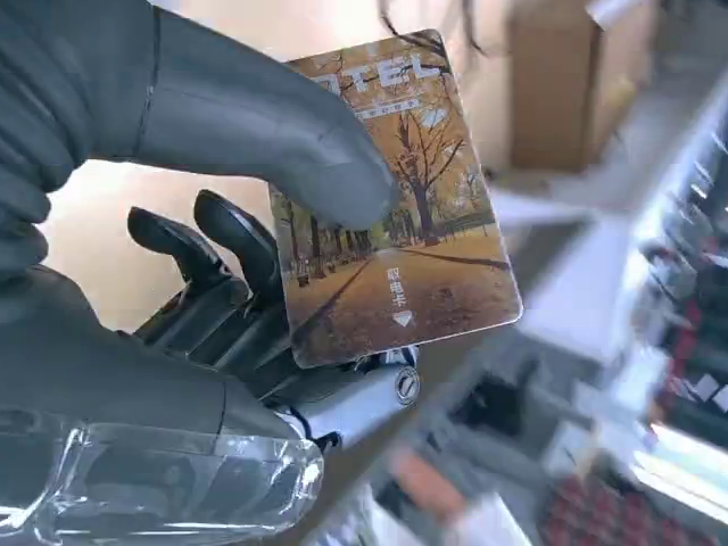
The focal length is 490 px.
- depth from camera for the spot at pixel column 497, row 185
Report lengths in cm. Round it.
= 71
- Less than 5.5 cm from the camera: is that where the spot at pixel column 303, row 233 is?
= no
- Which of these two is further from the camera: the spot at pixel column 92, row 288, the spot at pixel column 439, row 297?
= spot at pixel column 92, row 288
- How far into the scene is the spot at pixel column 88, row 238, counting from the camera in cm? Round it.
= 33
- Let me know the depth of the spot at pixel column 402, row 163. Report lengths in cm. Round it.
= 12
